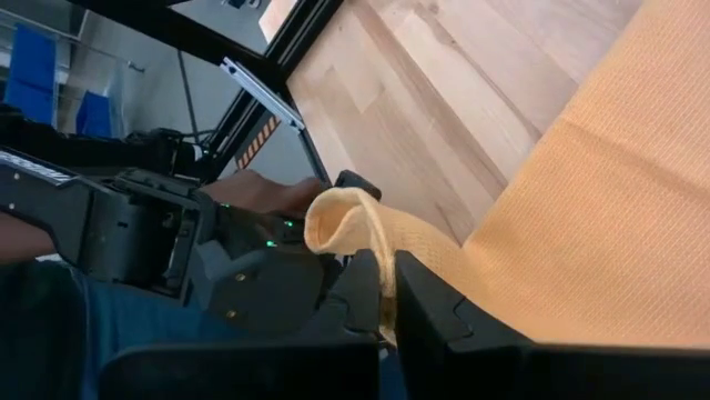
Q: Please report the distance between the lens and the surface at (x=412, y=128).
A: ~41 centimeters
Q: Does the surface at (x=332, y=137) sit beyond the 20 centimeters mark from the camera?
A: Yes
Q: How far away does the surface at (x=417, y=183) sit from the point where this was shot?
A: ~40 centimeters
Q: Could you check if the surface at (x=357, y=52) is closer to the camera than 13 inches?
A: No
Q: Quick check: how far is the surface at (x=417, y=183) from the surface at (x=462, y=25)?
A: ~18 centimeters
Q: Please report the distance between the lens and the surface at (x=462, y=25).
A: ~38 centimeters
